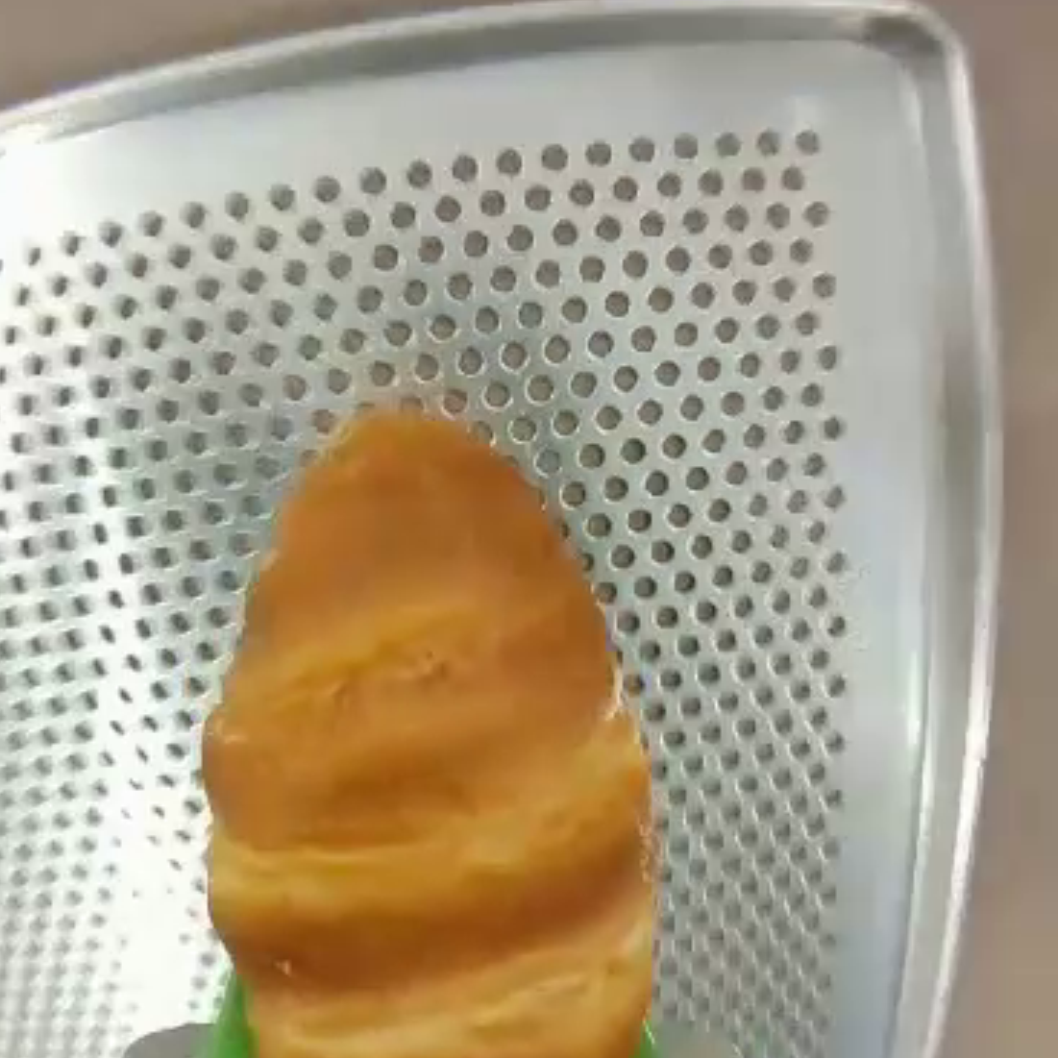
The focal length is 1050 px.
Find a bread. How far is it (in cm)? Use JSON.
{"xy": [436, 909], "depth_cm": 9.6}
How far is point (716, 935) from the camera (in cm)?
24.1
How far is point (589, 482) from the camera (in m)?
0.198
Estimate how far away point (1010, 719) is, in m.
0.219
